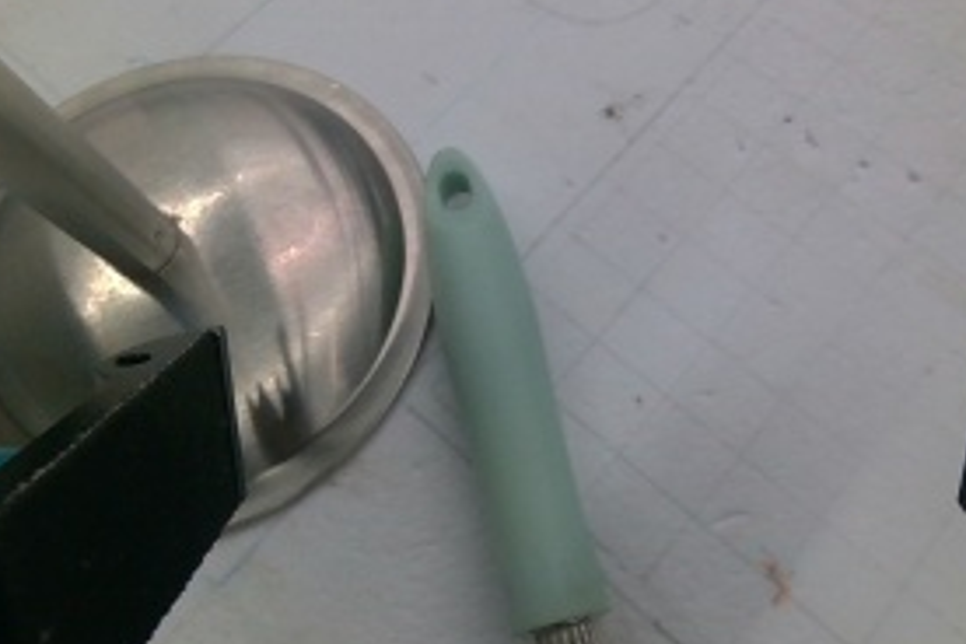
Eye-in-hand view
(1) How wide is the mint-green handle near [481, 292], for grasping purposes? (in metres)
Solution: 0.022 metres
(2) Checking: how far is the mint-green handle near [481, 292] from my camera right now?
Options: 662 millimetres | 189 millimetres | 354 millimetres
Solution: 189 millimetres
